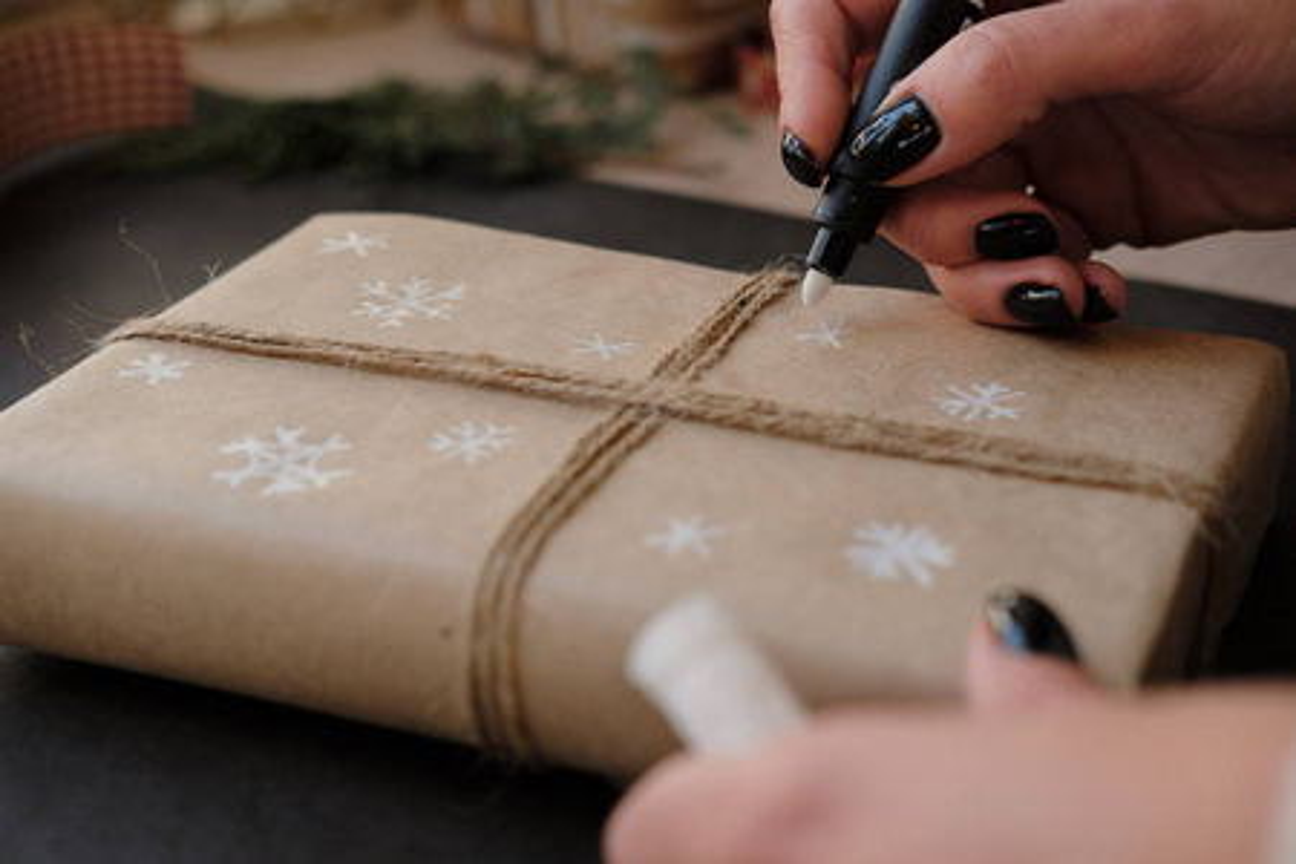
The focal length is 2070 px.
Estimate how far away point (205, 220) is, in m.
0.61
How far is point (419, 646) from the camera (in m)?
0.35
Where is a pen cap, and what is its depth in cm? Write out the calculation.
Location: (709, 678)
Edge pixels: (643, 626), (779, 732)
Apparent span = √((779 - 643)² + (732 - 626)²) = 172 px
Real span ≈ 2.4 cm
Depth = focal length · real span / apparent span = 2070 · 2.4 / 172 = 28.9 cm
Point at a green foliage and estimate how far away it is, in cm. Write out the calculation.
Location: (427, 131)
Edge pixels: (122, 159), (663, 108)
Apparent span = √((663 - 122)² + (159 - 108)²) = 543 px
Real span ≈ 18.0 cm
Depth = focal length · real span / apparent span = 2070 · 18.0 / 543 = 68.6 cm
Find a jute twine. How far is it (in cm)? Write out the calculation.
Location: (629, 433)
Edge pixels: (110, 338), (1225, 502)
Apparent span = √((1225 - 110)² + (502 - 338)²) = 1127 px
Real span ≈ 20.0 cm
Depth = focal length · real span / apparent span = 2070 · 20.0 / 1127 = 36.7 cm
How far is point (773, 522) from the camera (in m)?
0.35
